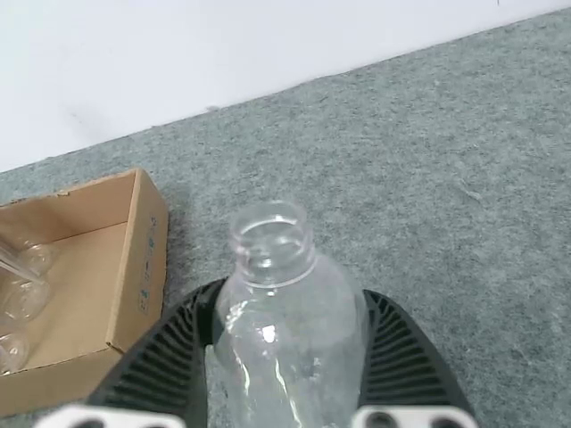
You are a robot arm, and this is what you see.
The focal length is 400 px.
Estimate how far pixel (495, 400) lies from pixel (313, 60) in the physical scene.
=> 37.8 cm
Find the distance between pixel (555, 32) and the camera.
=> 40.3 cm
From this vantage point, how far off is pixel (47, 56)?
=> 42.5 cm
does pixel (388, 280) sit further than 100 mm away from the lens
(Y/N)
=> Y
